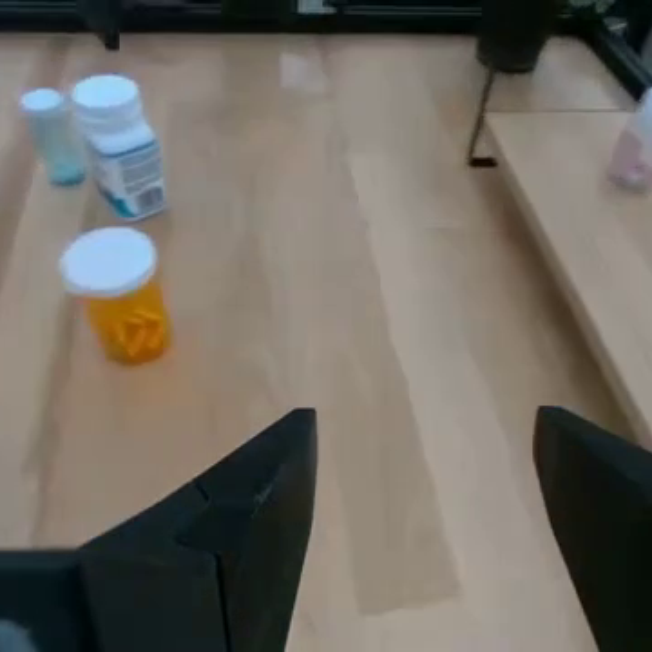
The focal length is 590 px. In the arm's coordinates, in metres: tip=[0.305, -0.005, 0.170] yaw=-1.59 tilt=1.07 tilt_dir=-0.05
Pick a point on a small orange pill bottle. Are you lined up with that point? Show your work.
Small orange pill bottle: pixel (109, 256)
Where the gripper would land, going straight down: (366, 650)
Gap right in the picture ≈ -0.133 m
Gap up in the picture ≈ 0.159 m
Picture right, in the arm's axes = (cos(yaw), sin(yaw)) = (cos(-1.59), sin(-1.59)) = (-0.019, -1.000)
Picture up, in the arm's axes = (-sin(yaw), cos(yaw)) = (1.000, -0.019)
Move = gap right * picture right + gap up * picture up = -0.133 * (-0.019, -1.000) + 0.159 * (1.000, -0.019) = (0.162, 0.130) m
New position = tip + move = (0.305, -0.005) + (0.162, 0.130) = (0.467, 0.125) m
Length of the move = sqrt(0.162^2 + 0.130^2) = 0.208 m
Lined up (within 0.02 m)? 0.208 >= 0.02, so no
